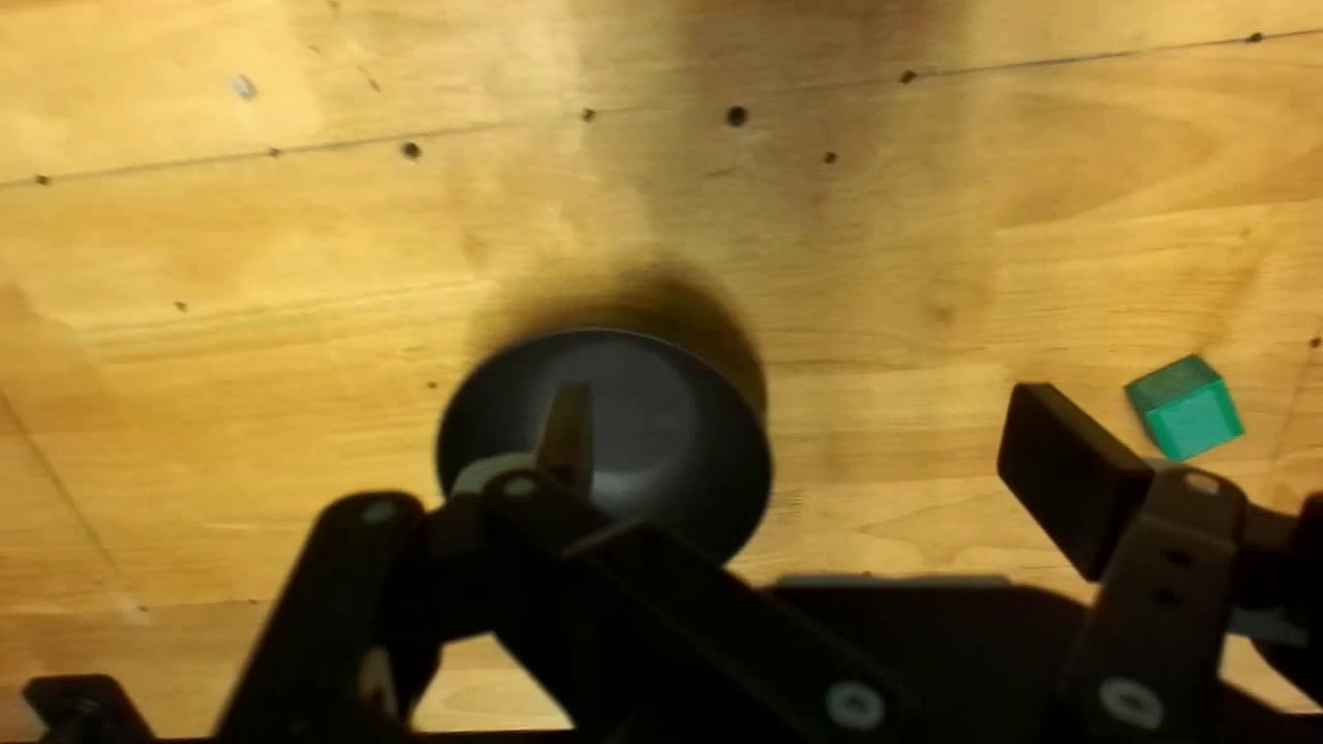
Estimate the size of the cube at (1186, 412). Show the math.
True span ~ 5.1 cm
Opposite edges: (1165, 366), (1203, 451)
Span in the image = sqrt((1203 - 1165)**2 + (451 - 366)**2) = 93 px
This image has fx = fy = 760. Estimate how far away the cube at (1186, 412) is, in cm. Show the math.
Distance from the camera = focal length * true span / span in the image = 760 * 5.1 / 93 = 41.7 cm
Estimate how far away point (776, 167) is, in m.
0.374
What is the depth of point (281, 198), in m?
0.400
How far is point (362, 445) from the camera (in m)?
0.468
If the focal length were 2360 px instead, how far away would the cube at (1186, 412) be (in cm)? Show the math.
Distance from the camera = focal length * true span / span in the image = 2360 * 5.1 / 93 = 129.4 cm
